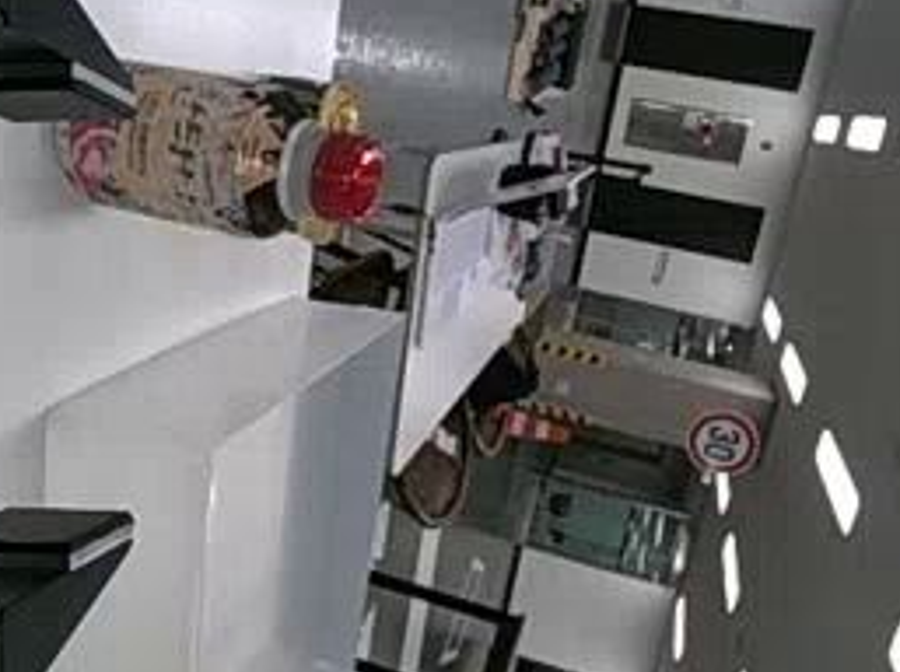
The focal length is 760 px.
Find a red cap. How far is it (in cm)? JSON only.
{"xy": [348, 162], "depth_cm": 29.7}
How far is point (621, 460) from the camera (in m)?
10.676
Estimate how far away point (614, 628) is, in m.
9.782
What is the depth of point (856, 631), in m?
4.489
